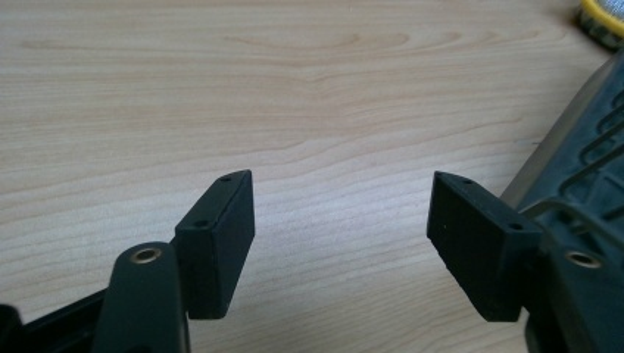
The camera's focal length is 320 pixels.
1. camera distance: the spot at pixel column 36, row 331 less than the spot at pixel column 262, row 247?
yes
2. How far back from the lens is the spot at pixel column 415, row 289?
About 14.8 centimeters.
3. Along the viewing direction, how far away is the spot at pixel column 187, row 259?
It's 6.4 centimeters away.
4. Quick one: depth of the spot at pixel column 393, row 56?
23.7 centimeters.
